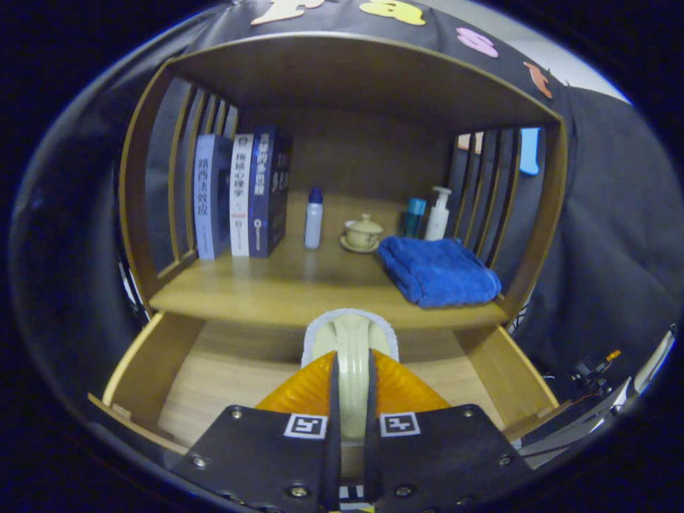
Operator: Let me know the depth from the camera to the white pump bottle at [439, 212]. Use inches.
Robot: Maybe 19.1in.
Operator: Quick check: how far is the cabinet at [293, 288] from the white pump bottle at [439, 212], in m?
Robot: Close to 0.370m.
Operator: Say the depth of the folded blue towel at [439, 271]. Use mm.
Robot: Its depth is about 313mm.
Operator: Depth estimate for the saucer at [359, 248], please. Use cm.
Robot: Looks like 47.5cm.
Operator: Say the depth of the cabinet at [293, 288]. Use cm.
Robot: Maybe 32.5cm.
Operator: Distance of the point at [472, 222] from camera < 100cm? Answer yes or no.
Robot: Yes.
